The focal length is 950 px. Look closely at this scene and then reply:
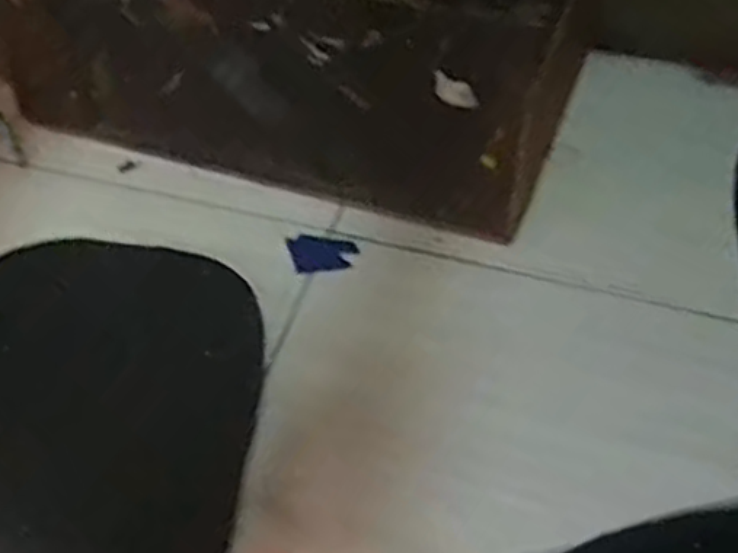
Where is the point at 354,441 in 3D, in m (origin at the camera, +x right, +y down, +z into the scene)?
(-0.012, 0.138, 0.796)

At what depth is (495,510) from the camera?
764 millimetres

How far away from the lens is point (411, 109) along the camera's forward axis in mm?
846

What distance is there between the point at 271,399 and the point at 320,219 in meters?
0.20

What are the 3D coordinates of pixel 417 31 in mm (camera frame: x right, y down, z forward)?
(40, -205, 787)

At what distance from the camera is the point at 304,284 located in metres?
0.89

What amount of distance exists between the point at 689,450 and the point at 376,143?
1.261ft

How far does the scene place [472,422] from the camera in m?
0.83

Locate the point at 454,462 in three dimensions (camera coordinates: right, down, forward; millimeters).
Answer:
(71, 154, 794)

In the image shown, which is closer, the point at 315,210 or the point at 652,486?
the point at 652,486

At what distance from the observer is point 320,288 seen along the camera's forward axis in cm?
88.3

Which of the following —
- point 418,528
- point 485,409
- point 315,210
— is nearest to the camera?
point 418,528

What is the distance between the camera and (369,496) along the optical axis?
758 mm

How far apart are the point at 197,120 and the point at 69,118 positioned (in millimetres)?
182

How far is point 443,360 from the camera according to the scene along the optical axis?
859 millimetres

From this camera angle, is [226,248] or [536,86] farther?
[226,248]

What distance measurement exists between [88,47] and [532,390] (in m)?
0.57

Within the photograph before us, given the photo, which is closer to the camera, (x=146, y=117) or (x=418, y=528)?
(x=418, y=528)

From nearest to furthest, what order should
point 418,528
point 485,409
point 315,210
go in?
point 418,528 → point 485,409 → point 315,210

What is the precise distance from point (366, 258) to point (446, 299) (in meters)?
0.09

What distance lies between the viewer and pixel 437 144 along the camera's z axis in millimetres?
868

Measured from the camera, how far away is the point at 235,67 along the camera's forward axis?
910 mm

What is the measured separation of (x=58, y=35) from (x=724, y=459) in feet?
2.49
